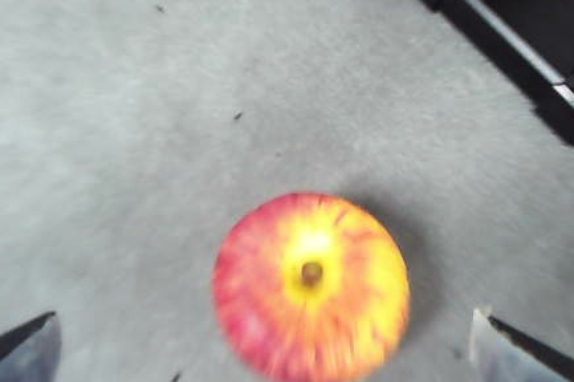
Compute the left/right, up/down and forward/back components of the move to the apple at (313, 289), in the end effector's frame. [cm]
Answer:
Right 1.3 cm, down 2.4 cm, forward 6.3 cm.
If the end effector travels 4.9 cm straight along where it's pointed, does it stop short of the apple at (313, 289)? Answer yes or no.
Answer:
Yes.
